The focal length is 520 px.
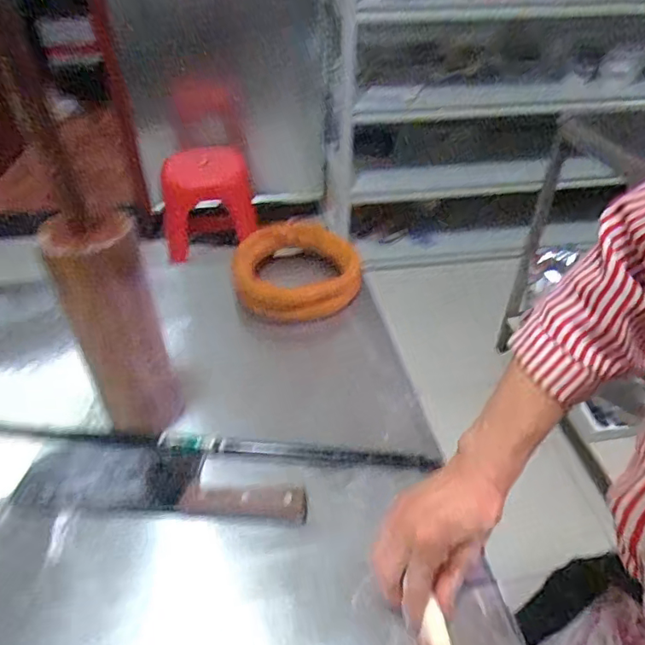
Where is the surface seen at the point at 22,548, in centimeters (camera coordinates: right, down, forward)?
(-27.6, 20.8, 48.1)

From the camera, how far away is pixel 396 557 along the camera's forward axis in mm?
401

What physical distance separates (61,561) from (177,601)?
11.8cm

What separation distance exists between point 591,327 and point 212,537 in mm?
368

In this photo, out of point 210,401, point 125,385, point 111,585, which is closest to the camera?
point 111,585

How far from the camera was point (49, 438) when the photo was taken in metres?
0.563

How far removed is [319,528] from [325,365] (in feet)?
0.812

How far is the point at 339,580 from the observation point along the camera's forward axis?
1.491 ft

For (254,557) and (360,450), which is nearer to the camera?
(254,557)

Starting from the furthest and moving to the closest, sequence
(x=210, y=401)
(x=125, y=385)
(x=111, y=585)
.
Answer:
1. (x=210, y=401)
2. (x=125, y=385)
3. (x=111, y=585)

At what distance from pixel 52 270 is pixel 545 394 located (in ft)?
1.311

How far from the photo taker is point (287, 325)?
2.346ft

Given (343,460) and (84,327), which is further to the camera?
(343,460)

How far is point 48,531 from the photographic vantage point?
49.0 centimetres

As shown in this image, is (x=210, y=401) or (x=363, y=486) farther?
(x=210, y=401)

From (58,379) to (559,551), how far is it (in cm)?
75.0

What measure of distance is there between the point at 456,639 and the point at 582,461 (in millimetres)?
488

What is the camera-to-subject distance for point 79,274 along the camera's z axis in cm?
42.8

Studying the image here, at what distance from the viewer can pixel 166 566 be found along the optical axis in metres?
0.466

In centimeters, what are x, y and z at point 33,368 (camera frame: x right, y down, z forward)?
(-36.3, 5.8, 65.7)

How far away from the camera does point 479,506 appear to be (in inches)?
15.87

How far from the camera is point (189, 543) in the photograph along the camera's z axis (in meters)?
0.478

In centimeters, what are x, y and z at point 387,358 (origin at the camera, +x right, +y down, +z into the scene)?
(8.6, 4.8, 69.2)
